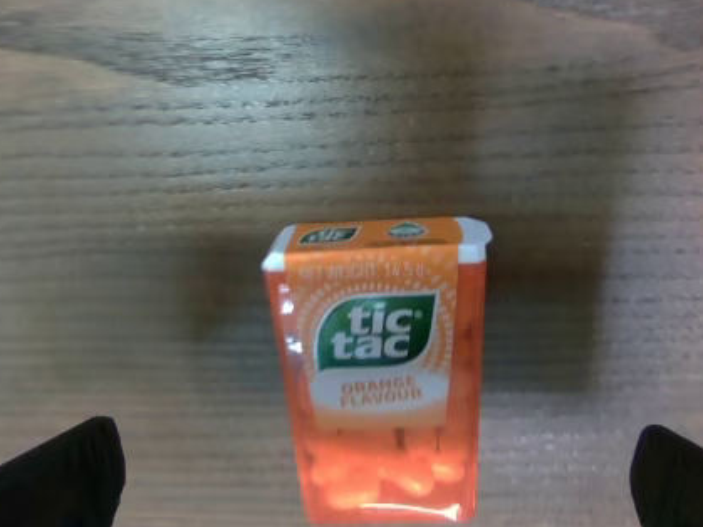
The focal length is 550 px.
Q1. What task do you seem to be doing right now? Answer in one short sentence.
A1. I seem to be lining up my open gripper to pick up the small item on the wooden surface.

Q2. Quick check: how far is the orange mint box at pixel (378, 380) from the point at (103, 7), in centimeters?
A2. 8.0

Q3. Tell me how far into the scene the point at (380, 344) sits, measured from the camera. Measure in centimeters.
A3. 9.6

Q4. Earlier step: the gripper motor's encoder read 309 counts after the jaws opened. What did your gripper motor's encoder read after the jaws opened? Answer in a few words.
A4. 309 counts

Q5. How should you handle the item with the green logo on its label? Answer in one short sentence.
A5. Grip it gently by its sides so the thin plastic doesn't crack and the lid stays shut.

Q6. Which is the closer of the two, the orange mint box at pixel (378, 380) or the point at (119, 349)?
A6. orange mint box at pixel (378, 380)

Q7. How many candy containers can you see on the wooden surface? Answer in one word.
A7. One

